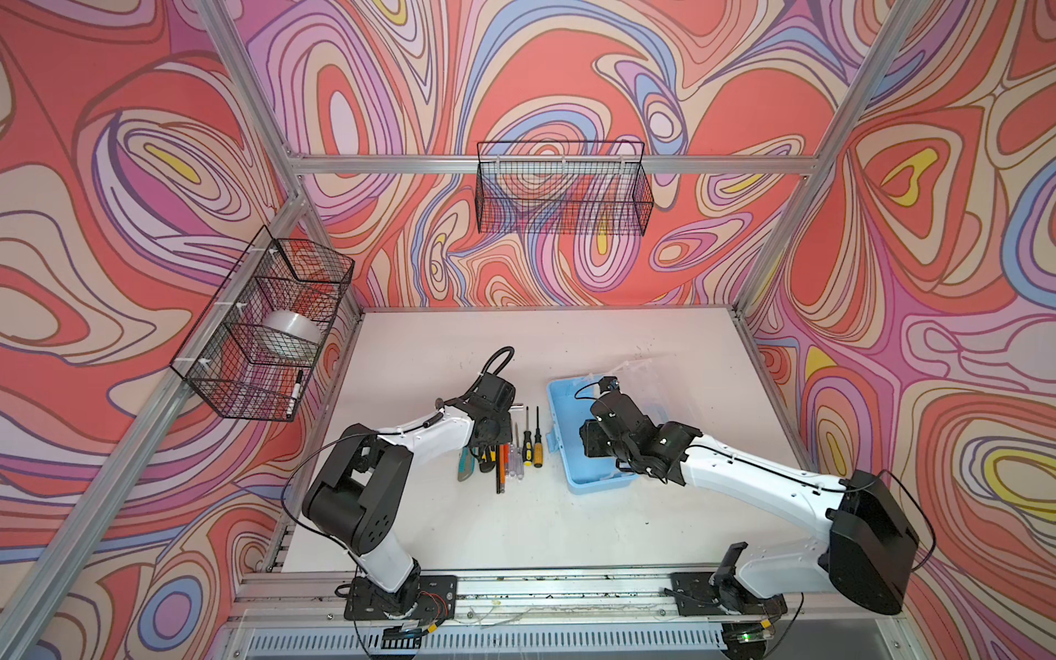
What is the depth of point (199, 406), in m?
0.68
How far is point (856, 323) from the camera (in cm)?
82.7
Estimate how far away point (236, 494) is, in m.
0.77
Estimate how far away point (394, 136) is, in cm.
89.6
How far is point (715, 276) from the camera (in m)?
1.20
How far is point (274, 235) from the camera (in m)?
0.84
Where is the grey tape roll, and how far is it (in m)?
(285, 335), 0.707 m
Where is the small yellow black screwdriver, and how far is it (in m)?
(527, 435), 0.957 m
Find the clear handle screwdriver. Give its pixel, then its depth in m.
(516, 455), 0.925 m
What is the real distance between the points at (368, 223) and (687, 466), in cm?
94.5
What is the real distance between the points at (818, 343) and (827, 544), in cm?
64.1
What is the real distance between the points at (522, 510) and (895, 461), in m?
0.71
